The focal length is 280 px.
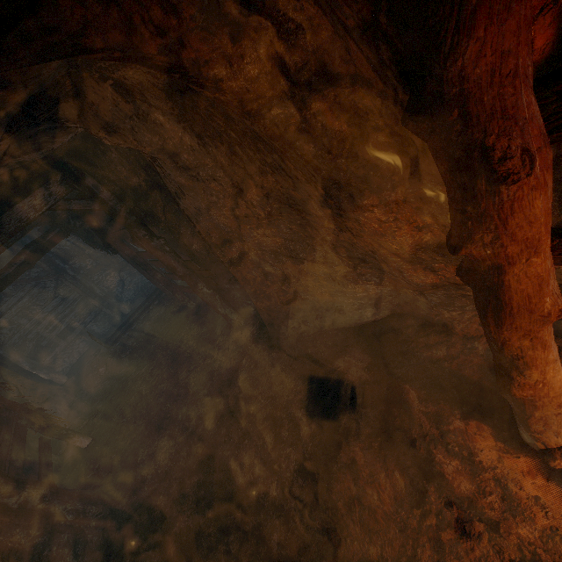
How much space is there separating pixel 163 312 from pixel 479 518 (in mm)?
9689

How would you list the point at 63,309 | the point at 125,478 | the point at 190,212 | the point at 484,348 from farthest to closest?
1. the point at 63,309
2. the point at 125,478
3. the point at 190,212
4. the point at 484,348

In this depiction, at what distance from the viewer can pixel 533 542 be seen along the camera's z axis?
228cm

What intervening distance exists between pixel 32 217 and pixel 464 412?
6.46 meters

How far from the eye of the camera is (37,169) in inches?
155

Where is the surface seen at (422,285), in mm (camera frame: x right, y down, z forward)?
(1564, 53, 3100)

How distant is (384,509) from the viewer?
112 inches

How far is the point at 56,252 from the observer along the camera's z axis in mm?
11234

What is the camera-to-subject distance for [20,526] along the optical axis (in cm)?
411

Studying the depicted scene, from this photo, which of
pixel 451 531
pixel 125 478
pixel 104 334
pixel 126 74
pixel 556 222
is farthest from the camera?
pixel 104 334

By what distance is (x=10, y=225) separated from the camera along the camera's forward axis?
4.19 metres

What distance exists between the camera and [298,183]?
271cm

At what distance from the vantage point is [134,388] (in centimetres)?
731

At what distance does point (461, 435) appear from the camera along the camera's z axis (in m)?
2.95

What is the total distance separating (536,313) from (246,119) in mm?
2126

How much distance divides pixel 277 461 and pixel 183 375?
3.68 m

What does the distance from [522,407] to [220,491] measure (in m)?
3.99

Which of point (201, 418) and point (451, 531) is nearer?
point (451, 531)

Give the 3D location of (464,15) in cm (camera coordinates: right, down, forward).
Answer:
(51, -74, 78)

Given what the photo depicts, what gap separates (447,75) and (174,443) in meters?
6.33

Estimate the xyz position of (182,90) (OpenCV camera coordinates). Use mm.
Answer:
(-844, -1624, 2400)

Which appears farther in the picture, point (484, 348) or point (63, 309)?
point (63, 309)

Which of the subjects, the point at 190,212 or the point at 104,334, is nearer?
the point at 190,212
